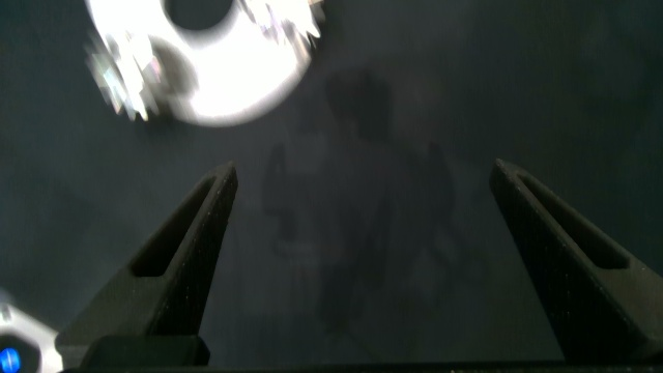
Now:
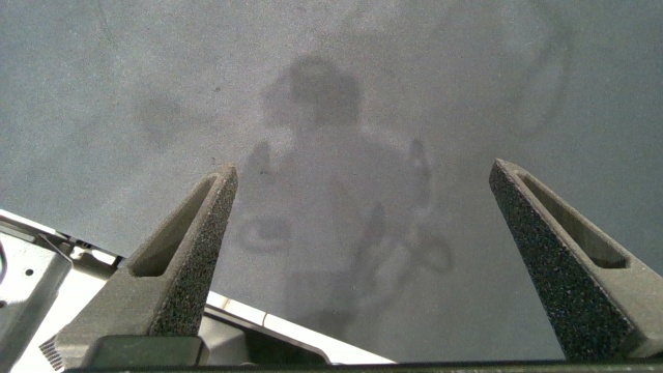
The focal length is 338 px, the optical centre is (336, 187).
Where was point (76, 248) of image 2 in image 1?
hidden
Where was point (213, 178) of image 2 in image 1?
on the gripper
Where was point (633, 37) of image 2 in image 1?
out of view
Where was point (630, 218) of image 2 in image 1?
out of view
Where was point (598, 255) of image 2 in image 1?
on the gripper
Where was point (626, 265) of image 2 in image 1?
on the gripper
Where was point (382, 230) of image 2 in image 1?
out of view
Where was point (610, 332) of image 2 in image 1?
on the gripper
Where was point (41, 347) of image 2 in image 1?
out of view
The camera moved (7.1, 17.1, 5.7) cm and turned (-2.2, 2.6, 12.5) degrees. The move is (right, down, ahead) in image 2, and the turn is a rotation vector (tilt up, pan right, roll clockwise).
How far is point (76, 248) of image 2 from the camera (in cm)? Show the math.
Match in image 1: hidden, so can't triangulate
Estimated depth ≈ 34.6 cm
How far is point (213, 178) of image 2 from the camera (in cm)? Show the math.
Match in image 1: it moves with the camera, so can't triangulate
Estimated depth ≈ 11.1 cm
